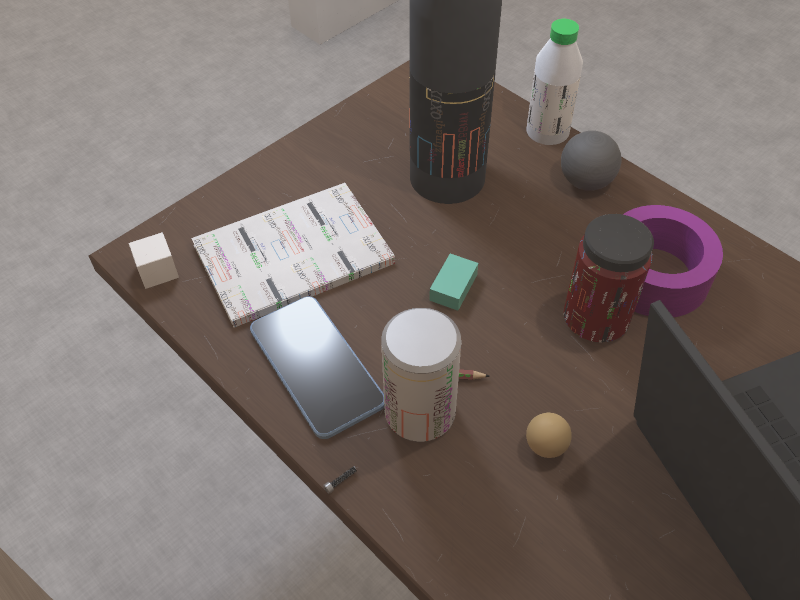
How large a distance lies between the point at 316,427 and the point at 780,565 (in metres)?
0.393

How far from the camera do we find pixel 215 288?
34.41 inches

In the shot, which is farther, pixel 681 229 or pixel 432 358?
pixel 681 229

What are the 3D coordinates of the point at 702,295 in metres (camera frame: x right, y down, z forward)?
(0.303, -0.005, 0.836)

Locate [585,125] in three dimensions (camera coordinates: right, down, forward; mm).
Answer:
(468, -440, 2104)

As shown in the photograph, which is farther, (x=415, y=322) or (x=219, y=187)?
(x=219, y=187)

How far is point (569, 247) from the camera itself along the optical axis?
35.65 inches

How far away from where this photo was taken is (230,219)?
93.7cm

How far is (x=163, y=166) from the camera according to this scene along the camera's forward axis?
6.653 ft

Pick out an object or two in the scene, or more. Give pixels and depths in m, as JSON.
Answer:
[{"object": "jar", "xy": [608, 277], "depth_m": 0.745}, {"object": "ball", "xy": [591, 160], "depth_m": 0.908}]

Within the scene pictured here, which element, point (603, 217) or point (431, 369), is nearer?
point (431, 369)

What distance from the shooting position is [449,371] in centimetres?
68.2

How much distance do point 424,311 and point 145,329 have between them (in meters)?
1.163

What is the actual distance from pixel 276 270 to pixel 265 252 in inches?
1.13

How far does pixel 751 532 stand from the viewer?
2.009 ft

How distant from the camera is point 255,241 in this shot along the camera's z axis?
90.0cm

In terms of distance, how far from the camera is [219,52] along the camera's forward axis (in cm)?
230.8

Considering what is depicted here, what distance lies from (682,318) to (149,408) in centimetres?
110.1
